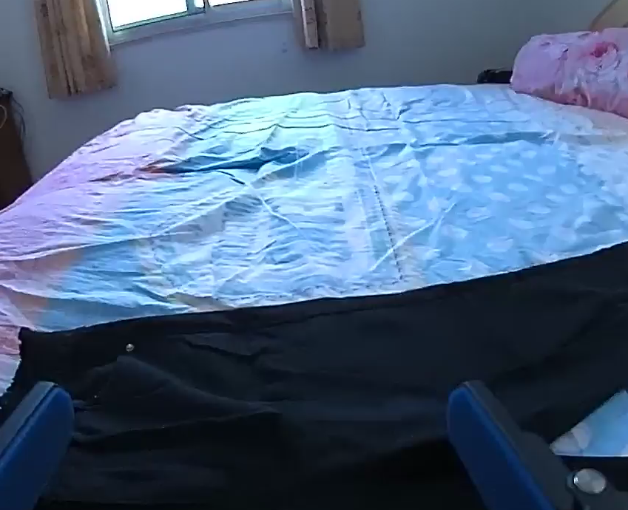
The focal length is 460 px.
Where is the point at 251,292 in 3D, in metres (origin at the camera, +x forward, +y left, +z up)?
(0.444, 0.061, -0.037)

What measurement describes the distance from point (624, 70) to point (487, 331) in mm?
1093

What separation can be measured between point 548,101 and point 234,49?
60.80 inches

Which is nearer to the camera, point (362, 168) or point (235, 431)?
point (235, 431)

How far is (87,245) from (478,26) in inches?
89.79

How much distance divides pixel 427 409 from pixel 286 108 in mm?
1054

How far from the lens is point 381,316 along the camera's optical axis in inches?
15.48

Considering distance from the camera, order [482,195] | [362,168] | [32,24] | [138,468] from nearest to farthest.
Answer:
1. [138,468]
2. [482,195]
3. [362,168]
4. [32,24]

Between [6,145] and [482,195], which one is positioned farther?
[6,145]

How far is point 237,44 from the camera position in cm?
206.1

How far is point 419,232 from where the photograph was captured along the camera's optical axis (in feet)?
1.71

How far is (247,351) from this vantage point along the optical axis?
1.182 feet

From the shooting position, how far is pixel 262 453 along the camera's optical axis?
9.84 inches

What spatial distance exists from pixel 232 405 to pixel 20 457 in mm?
210

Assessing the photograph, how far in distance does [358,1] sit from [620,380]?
2.14m

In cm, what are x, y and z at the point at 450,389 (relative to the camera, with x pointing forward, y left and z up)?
(31.0, -10.1, -9.6)

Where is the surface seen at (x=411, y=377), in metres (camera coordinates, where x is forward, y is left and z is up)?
(0.325, -0.074, -0.090)

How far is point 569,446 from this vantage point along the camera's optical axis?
0.25 m

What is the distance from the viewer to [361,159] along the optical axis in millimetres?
757

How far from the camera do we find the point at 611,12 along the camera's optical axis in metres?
1.31

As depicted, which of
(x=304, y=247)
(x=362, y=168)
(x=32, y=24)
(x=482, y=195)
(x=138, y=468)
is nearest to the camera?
(x=138, y=468)

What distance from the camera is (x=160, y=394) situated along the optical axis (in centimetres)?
29.7

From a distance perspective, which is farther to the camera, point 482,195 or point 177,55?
point 177,55
